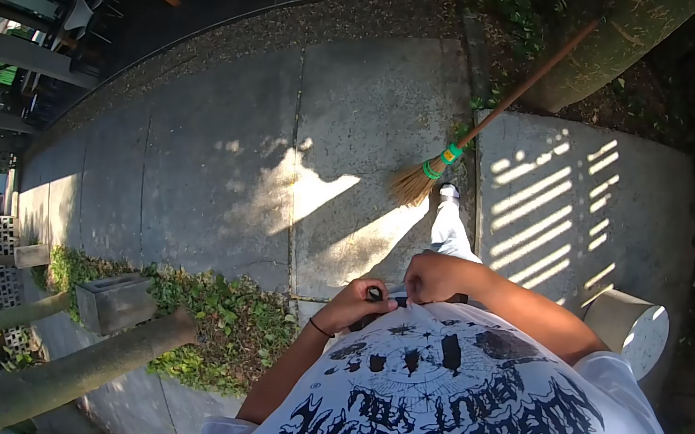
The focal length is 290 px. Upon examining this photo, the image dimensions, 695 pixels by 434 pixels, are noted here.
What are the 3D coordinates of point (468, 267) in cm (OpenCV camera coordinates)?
(19.1, 8.0, 42.2)

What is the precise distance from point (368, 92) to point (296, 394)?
1.60 m

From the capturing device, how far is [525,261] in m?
1.19

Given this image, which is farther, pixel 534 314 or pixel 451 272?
pixel 451 272

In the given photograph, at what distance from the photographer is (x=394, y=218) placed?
4.946 ft

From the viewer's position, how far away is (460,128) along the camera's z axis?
1391mm

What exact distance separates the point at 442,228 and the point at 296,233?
83.1 cm

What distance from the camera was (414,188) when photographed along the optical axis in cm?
131.2

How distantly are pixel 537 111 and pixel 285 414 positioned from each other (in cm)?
166.7

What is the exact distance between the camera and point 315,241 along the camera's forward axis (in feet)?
5.24

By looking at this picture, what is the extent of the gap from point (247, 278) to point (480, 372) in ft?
5.51

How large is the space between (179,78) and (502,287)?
245.5cm

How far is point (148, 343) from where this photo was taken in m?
1.24

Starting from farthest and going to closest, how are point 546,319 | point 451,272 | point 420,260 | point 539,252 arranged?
point 539,252
point 420,260
point 451,272
point 546,319

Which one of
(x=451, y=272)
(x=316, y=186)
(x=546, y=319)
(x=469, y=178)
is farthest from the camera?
(x=316, y=186)

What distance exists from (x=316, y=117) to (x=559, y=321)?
5.214ft

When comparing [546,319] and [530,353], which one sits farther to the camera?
[546,319]

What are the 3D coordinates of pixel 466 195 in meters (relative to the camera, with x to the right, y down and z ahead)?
(0.626, -0.118, 1.434)

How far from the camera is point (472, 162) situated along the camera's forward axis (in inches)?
54.96

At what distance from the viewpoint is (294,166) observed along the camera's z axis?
1632mm

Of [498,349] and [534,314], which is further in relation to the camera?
[534,314]

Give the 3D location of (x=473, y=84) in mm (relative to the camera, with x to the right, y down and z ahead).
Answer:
(696, -750, 1387)

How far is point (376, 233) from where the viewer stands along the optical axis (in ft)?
5.04
